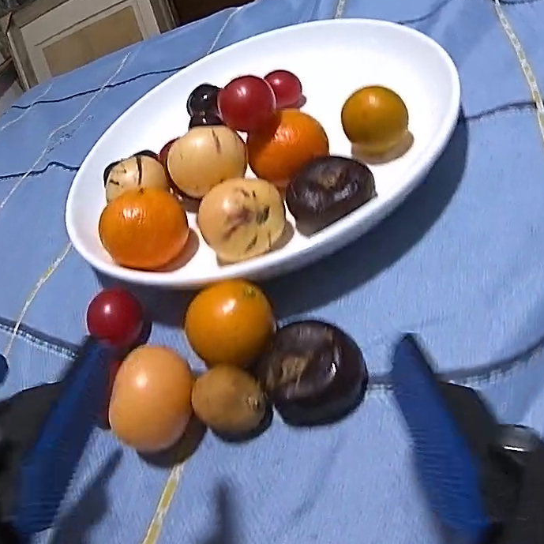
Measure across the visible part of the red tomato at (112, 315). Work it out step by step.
True size ≈ 3.2 cm
Endpoints: (90, 300), (142, 336)
Apparent size = √((142 - 90)² + (336 - 300)²) = 63 px
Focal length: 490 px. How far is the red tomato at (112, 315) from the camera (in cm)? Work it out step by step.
Depth = focal length × true size / apparent size = 490 × 3.2 / 63 = 24.9 cm
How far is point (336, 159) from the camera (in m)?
0.234
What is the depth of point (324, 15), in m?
0.445
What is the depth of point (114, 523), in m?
0.171
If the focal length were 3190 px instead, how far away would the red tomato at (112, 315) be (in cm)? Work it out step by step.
Depth = focal length × true size / apparent size = 3190 × 3.2 / 63 = 162.0 cm
